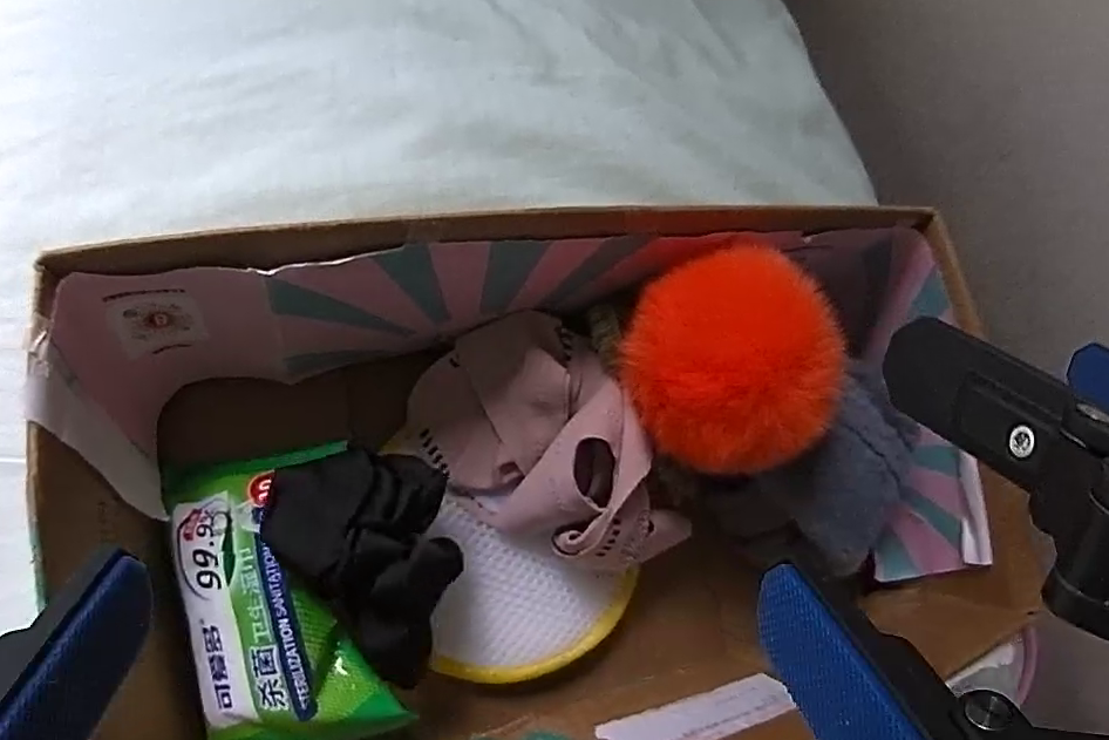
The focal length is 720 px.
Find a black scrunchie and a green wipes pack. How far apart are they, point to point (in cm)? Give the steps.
Black scrunchie: pixel (374, 536), depth ≈ 20.6 cm
Green wipes pack: pixel (283, 618), depth ≈ 20.1 cm
Difference in the image plane ≈ 3.7 cm
Depth difference = 20.6 − 20.1 = 0.5 cm
Distance = √(difference in the image plane² + depth difference²) = √(3.7² + 0.5²) = 3.7 cm
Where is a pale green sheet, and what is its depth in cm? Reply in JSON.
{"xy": [222, 21], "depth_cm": 31.5}
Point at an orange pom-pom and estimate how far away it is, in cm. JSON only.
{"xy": [733, 361], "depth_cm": 19.6}
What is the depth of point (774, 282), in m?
0.20
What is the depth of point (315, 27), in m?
0.32
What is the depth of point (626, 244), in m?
0.21
